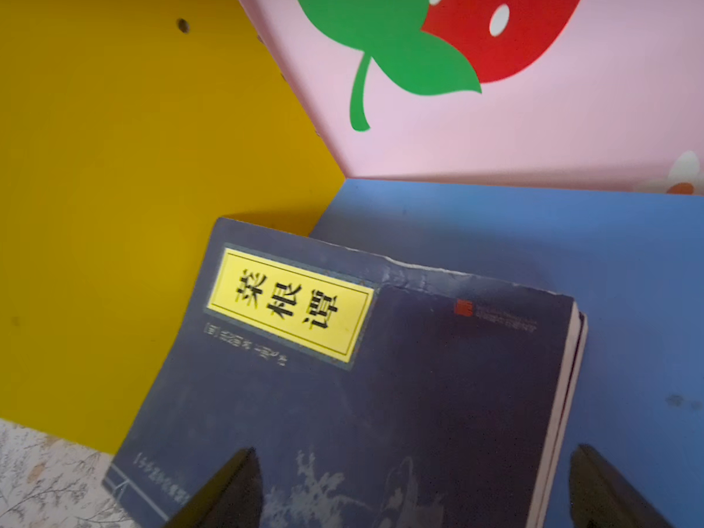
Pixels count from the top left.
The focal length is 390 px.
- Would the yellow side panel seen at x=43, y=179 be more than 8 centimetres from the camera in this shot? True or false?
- True.
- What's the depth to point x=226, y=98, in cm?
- 22.2 centimetres.
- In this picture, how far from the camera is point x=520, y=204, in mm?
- 203 millimetres.
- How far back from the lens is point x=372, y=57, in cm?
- 23.7 centimetres.
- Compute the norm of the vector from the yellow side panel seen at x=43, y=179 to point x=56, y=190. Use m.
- 0.005 metres.
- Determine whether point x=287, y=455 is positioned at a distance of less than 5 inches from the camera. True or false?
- False.
